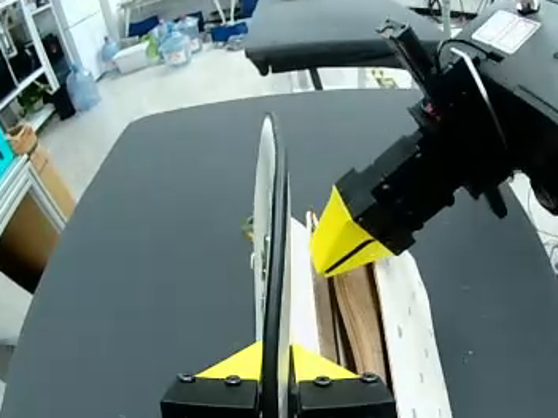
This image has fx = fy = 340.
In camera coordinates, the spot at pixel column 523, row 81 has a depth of 92mm.
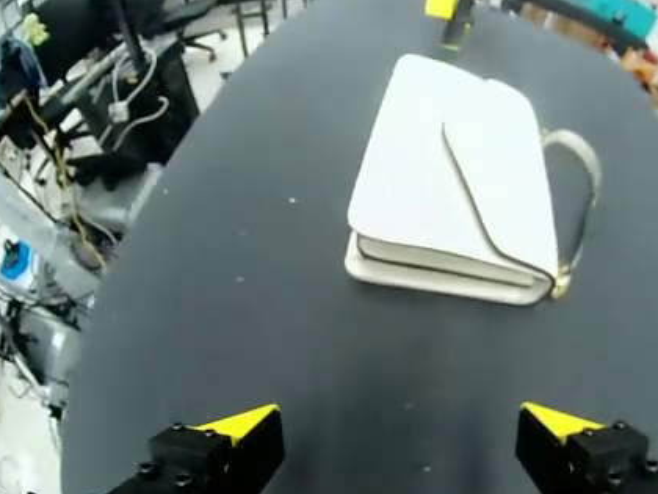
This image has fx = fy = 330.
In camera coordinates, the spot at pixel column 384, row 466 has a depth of 161mm.
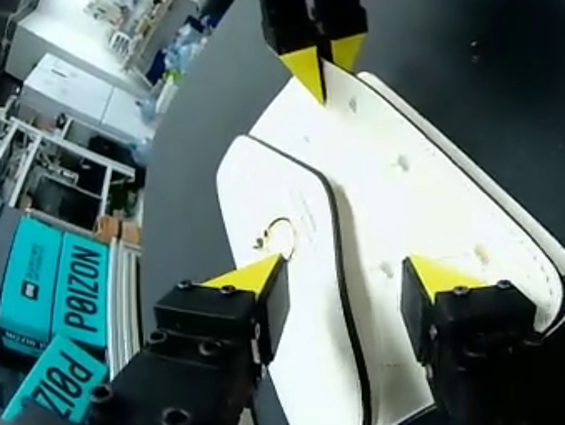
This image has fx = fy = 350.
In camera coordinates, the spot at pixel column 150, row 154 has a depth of 763mm.
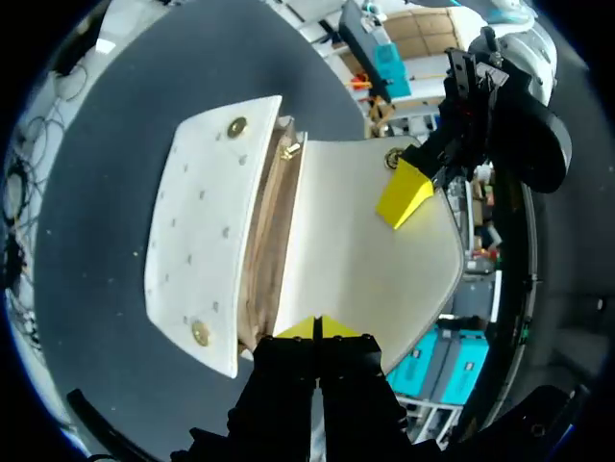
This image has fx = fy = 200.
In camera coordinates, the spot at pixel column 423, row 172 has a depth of 104mm.
